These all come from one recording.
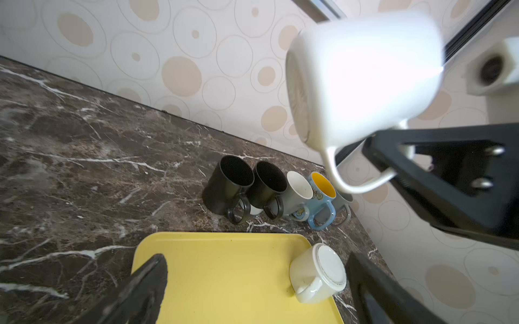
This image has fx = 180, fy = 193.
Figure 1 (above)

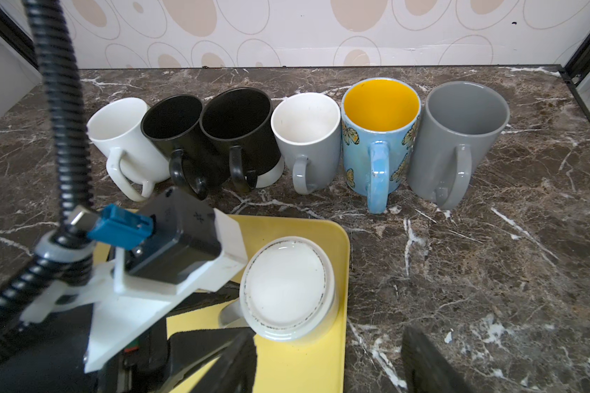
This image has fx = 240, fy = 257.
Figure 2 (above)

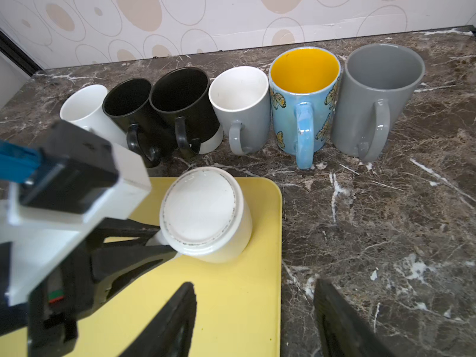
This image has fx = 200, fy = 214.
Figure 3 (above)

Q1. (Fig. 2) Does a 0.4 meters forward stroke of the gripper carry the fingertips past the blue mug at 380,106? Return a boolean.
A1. True

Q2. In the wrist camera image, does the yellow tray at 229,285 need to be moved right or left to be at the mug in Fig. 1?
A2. right

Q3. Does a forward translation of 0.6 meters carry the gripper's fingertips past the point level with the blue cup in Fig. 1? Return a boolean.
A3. True

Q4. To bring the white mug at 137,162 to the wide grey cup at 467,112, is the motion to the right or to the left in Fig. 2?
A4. right

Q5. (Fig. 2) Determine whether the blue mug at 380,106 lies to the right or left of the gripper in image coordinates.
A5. right

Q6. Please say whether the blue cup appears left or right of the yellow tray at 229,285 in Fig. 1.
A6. right

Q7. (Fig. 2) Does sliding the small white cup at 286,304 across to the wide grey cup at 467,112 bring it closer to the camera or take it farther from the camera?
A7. farther

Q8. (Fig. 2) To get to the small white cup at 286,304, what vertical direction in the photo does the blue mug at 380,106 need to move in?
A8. down

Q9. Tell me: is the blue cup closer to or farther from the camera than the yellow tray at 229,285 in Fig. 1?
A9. farther

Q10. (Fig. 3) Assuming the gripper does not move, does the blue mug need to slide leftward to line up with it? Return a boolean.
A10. True

